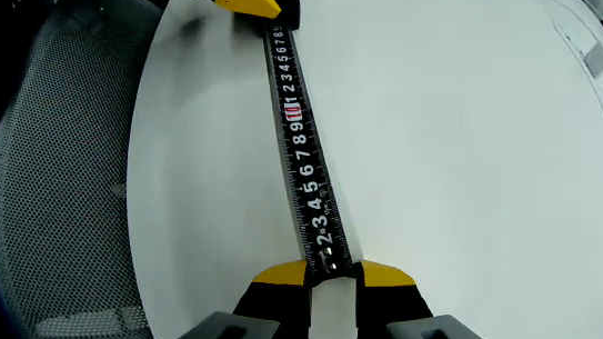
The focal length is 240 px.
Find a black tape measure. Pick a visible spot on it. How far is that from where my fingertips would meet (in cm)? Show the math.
Where the fingertips would meet: pixel (340, 252), depth ≈ 12.5 cm
Black tape measure: pixel (318, 222), depth ≈ 11.3 cm
Forward = object depth - fingertip depth = 11.3 - 12.5 = -1.2 cm
Right of the fingertips ≈ -1.2 cm
Down from the fingertips ≈ -2.3 cm
Distance = √(forward² + right² + down²) = √((-1.2)² + (-1.2)² + (-2.3)²) = 2.9 cm
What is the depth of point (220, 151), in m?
0.15
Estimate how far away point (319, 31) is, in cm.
18.6
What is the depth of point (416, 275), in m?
0.12
